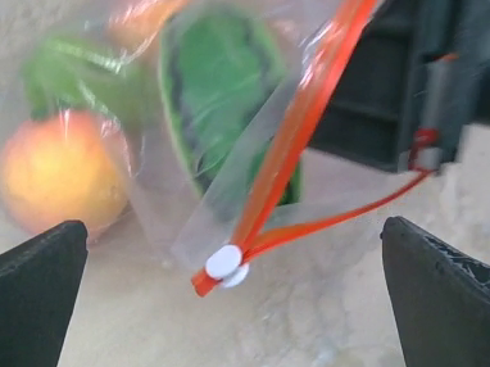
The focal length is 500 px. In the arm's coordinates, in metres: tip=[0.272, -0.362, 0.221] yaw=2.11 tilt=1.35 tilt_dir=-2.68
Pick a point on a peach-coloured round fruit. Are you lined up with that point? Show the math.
Peach-coloured round fruit: pixel (58, 173)
Spot straight below the gripper: (141, 328)
Gap right in the picture ≈ -0.062 m
Gap up in the picture ≈ 0.066 m
Picture right, in the arm's axes = (cos(yaw), sin(yaw)) = (cos(2.11), sin(2.11)) = (-0.513, 0.858)
Picture up, in the arm's axes = (-sin(yaw), cos(yaw)) = (-0.858, -0.513)
Move = gap right * picture right + gap up * picture up = -0.062 * (-0.513, 0.858) + 0.066 * (-0.858, -0.513) = (-0.025, -0.087) m
Goal = tip + move = (0.272, -0.362) + (-0.025, -0.087) = (0.247, -0.449) m
Distance to move = sqrt((-0.025)^2 + (-0.087)^2) = 0.091 m
Lined up (within 0.02 m)? 0.091 >= 0.02, so no
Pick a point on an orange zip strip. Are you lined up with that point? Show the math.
Orange zip strip: pixel (337, 44)
Spot straight below the gripper: (141, 328)
Gap right in the picture ≈ 0.038 m
Gap up in the picture ≈ 0.077 m
Picture right, in the arm's axes = (cos(yaw), sin(yaw)) = (cos(2.11), sin(2.11)) = (-0.513, 0.858)
Picture up, in the arm's axes = (-sin(yaw), cos(yaw)) = (-0.858, -0.513)
Move = gap right * picture right + gap up * picture up = 0.038 * (-0.513, 0.858) + 0.077 * (-0.858, -0.513) = (-0.086, -0.007) m
Goal = tip + move = (0.272, -0.362) + (-0.086, -0.007) = (0.186, -0.369) m
Distance to move = sqrt((-0.086)^2 + (-0.007)^2) = 0.086 m
Lined up (within 0.02 m)? 0.086 >= 0.02, so no
